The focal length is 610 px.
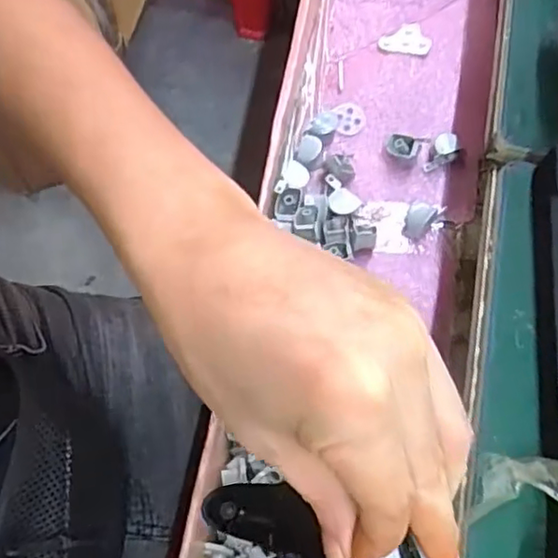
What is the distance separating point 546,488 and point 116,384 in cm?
31.4

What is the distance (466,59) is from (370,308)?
1.346 ft

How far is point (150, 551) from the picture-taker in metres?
0.470

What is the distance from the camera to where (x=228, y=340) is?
197 mm

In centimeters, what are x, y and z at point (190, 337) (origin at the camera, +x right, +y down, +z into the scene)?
(-3.0, 2.0, 20.7)

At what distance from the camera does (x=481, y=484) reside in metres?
0.328

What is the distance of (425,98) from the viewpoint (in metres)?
0.521

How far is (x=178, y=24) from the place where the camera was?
4.127 ft

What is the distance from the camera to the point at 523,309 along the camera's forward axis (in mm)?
368

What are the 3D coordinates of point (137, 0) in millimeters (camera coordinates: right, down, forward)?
(-215, -422, 914)

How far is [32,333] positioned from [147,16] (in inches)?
37.77

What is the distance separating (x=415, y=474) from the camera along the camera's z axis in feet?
0.672

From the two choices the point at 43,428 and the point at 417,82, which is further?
the point at 417,82

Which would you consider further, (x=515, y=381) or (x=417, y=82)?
(x=417, y=82)

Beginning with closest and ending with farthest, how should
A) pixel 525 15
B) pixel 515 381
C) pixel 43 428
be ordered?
pixel 515 381 < pixel 43 428 < pixel 525 15

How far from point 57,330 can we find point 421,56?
1.276 ft

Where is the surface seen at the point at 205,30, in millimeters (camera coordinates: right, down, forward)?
(-156, -527, 1281)

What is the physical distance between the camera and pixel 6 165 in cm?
128.9

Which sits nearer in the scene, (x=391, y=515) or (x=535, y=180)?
(x=391, y=515)

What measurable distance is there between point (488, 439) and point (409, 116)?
0.947 feet

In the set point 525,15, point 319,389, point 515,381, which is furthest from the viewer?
point 525,15

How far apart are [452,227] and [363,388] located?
339mm

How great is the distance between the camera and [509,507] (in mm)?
333
